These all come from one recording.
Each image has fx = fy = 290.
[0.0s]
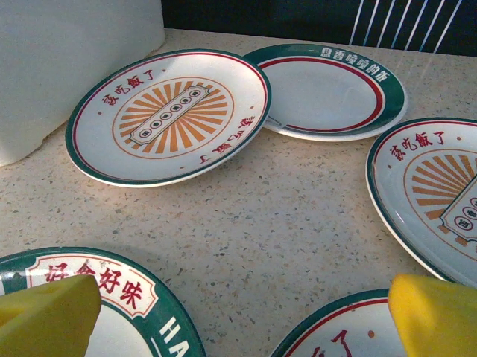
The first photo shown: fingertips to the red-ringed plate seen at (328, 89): 0.27 m.
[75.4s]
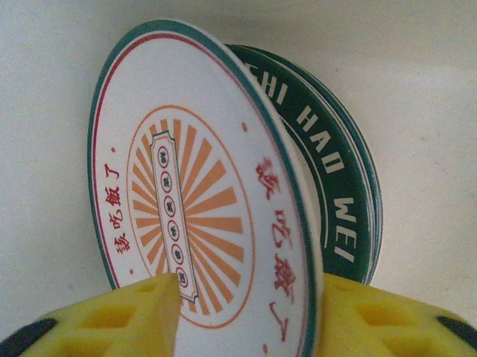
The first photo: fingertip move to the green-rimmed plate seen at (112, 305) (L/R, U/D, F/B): 0.07 m to the left, then 0.05 m down, then 0.04 m forward.
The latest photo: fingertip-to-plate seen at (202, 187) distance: 0.05 m.
